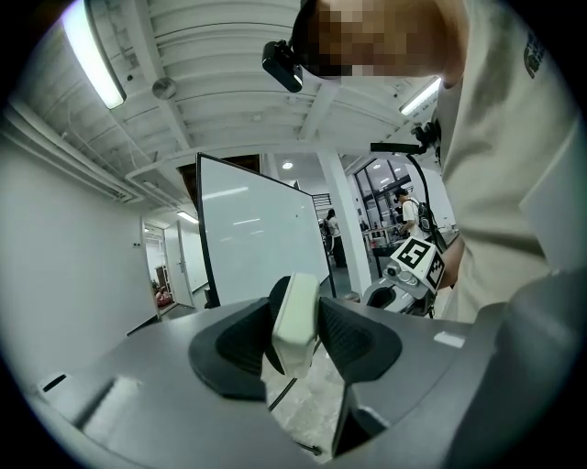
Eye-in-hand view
Query: Hey, which is nearer the camera, the point at (x=264, y=307) or the point at (x=375, y=136)?
Result: the point at (x=264, y=307)
Query: Hey, which is nearer the camera, the eraser at pixel (x=295, y=321) or the point at (x=350, y=252)?
Result: the eraser at pixel (x=295, y=321)
Query: Hey, which is nearer the camera, the point at (x=291, y=304) or the point at (x=342, y=116)?
Result: the point at (x=291, y=304)
Query: Hey, which is nearer the camera, the point at (x=256, y=228) or the point at (x=332, y=130)?
Result: the point at (x=256, y=228)
Query: How far apart are the point at (x=256, y=228) and the eraser at pixel (x=295, y=321) in real space, point to point? [m]
Result: 0.71 meters
